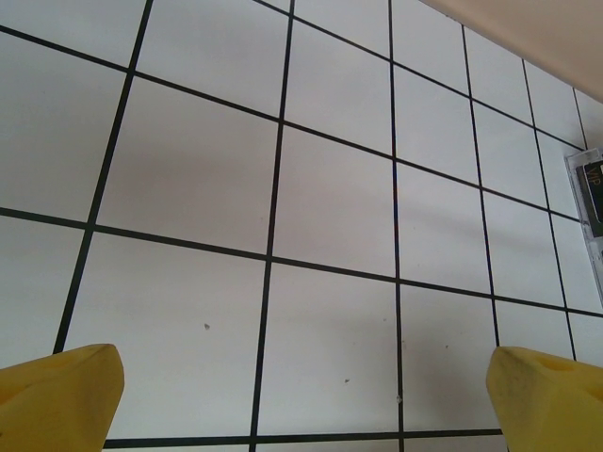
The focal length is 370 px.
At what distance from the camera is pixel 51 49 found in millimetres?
208

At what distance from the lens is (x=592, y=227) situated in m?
0.397

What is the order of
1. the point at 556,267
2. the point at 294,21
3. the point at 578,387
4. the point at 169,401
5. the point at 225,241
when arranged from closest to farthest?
the point at 578,387 < the point at 169,401 < the point at 225,241 < the point at 294,21 < the point at 556,267

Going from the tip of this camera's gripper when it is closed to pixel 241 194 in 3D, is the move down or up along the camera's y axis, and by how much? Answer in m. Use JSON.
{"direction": "up", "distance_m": 0.055}

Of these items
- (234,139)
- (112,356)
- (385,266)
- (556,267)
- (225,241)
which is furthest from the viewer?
(556,267)

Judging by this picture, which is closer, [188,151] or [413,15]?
[188,151]

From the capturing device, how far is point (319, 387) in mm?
221

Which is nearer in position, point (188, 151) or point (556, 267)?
point (188, 151)

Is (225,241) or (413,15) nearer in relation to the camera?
(225,241)

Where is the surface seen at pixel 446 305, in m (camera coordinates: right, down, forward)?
(0.111, 0.059, 0.283)

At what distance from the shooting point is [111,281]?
189mm

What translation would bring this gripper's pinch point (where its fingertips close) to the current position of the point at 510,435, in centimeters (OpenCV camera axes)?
(4.7, 1.3, -1.0)

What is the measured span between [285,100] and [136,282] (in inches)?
6.37

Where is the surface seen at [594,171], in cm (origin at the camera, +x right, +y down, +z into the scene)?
(32.6, -6.2, 40.7)

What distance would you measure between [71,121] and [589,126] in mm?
568

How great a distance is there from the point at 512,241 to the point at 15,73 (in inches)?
15.18

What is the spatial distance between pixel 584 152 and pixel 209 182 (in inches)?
16.80

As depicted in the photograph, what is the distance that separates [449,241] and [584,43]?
14.28 inches

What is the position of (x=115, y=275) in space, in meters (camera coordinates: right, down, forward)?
(-0.095, 0.024, 0.190)

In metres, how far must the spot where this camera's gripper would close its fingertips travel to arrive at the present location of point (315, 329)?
0.140

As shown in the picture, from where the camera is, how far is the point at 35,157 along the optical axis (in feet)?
0.621

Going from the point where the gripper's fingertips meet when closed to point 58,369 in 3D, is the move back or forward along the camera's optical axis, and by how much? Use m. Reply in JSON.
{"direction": "back", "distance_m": 0.018}

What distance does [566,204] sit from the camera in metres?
0.397

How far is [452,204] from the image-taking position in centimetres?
31.8

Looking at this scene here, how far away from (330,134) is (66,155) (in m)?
0.172

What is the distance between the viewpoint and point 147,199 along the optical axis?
208mm

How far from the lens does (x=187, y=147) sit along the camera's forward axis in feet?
0.746
